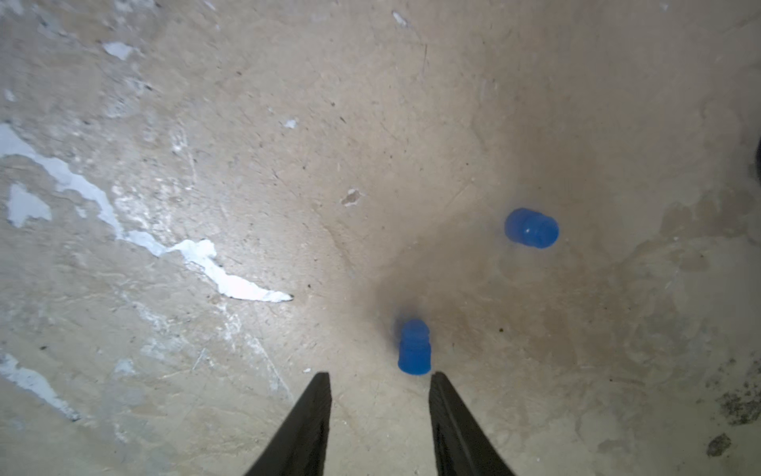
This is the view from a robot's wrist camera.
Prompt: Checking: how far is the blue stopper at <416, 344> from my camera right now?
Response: 12.6 cm

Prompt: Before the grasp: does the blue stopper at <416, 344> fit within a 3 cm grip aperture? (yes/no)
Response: yes

